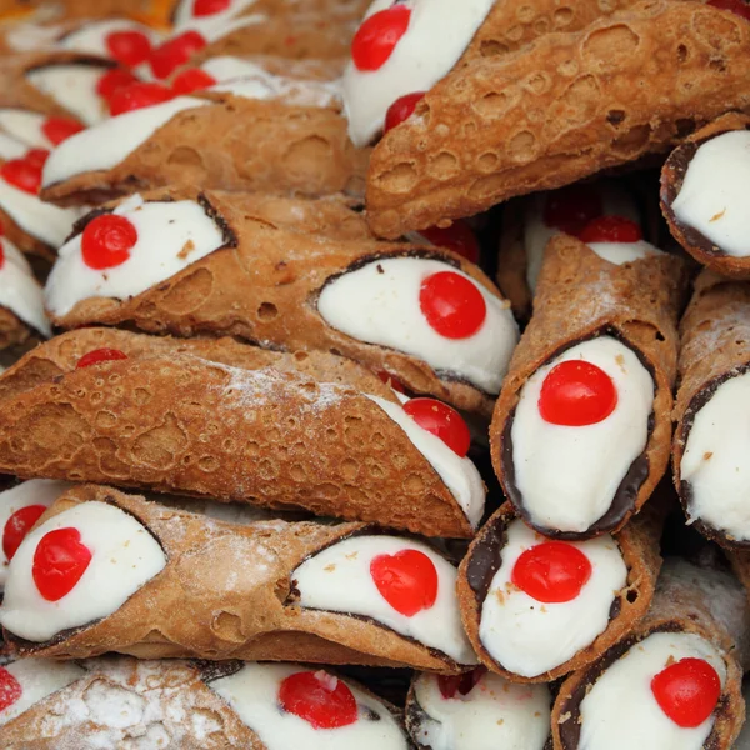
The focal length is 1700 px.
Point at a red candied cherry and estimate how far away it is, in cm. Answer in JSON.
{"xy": [551, 571], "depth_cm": 42.4}
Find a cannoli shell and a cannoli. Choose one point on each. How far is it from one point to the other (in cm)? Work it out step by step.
Cannoli shell: at (228, 598), depth: about 43.2 cm
Cannoli: at (290, 290), depth: about 47.5 cm
Gap in the image plane: about 8.2 cm
Depth gap = 47.5 - 43.2 = 4.3 cm
Straight-line distance = sqrt(gap in the image plane^2 + depth gap^2) = sqrt(8.2^2 + 4.3^2) = 9.3 cm
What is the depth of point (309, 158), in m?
0.516
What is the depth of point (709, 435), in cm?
42.1
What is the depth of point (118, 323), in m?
0.481
